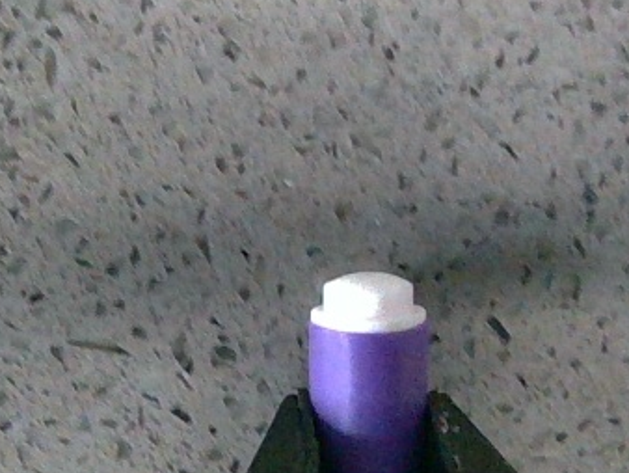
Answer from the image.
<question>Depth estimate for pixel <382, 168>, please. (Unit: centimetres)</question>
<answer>The camera is 10.5 centimetres from pixel <382, 168>.</answer>
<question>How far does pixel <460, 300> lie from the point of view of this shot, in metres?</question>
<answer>Maybe 0.107 metres.</answer>
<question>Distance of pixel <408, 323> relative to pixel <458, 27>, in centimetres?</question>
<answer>About 4.3 centimetres, straight-line.</answer>
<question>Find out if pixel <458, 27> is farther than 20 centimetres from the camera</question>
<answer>no</answer>
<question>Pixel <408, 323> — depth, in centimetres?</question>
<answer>Close to 9.0 centimetres.</answer>
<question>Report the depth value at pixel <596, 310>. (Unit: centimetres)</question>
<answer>That's 10.9 centimetres.</answer>
